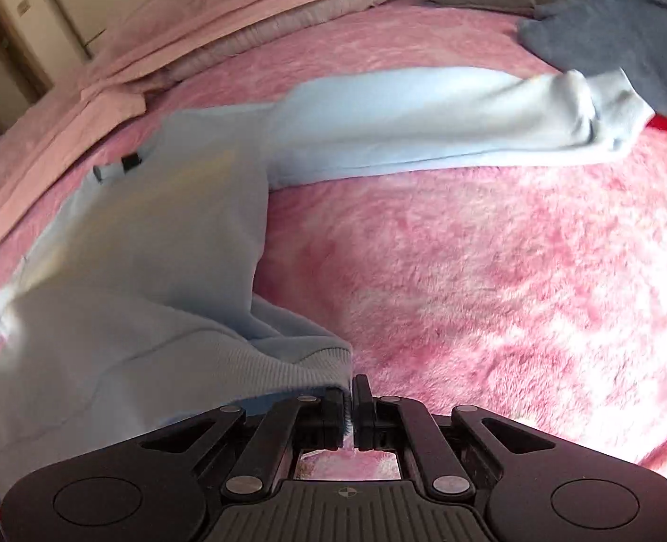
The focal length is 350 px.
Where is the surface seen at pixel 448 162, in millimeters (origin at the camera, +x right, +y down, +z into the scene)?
(92, -89, 267)

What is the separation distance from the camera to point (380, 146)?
0.965ft

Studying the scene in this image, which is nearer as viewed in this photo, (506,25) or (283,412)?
(283,412)

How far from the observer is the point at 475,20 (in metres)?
0.482

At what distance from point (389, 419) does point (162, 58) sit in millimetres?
750

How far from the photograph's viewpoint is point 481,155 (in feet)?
0.855

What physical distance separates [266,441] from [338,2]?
2.656ft

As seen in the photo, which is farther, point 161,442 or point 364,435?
point 364,435

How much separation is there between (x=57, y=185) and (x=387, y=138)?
2.310ft

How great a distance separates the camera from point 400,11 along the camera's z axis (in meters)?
0.573

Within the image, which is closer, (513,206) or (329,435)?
(329,435)

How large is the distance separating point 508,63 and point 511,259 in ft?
1.112

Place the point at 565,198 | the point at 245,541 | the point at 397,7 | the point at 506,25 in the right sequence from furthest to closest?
the point at 397,7, the point at 506,25, the point at 565,198, the point at 245,541

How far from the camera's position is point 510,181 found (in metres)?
0.246

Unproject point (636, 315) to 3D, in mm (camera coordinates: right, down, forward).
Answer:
(186, 23, 156)

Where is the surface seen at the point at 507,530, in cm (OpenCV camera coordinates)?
(2.7, 4.0, 3.9)

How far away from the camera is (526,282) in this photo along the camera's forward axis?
0.634 feet

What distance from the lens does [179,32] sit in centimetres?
53.2

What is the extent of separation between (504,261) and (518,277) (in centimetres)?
1.5

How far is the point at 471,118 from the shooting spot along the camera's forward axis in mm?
299

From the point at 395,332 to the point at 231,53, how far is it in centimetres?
71.0

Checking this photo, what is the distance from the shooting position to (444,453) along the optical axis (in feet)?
0.211

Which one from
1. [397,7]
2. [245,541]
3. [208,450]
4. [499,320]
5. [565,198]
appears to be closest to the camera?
[245,541]
